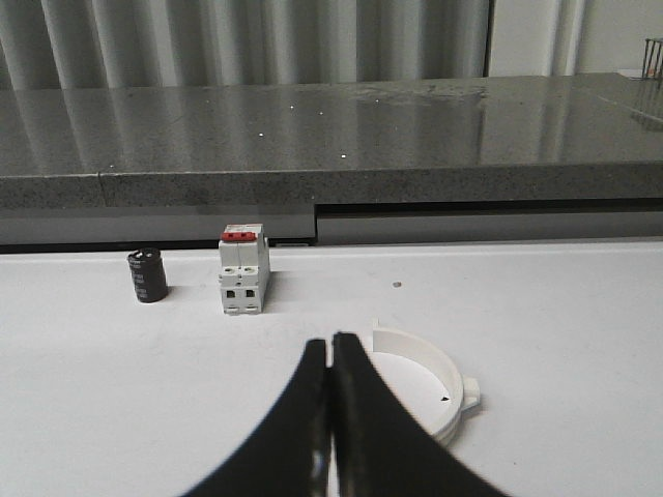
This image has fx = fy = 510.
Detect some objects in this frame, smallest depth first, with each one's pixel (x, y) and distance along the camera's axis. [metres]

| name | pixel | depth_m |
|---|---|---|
| black cylinder | [145, 265] | 0.483 |
| metal wire basket | [653, 61] | 1.025 |

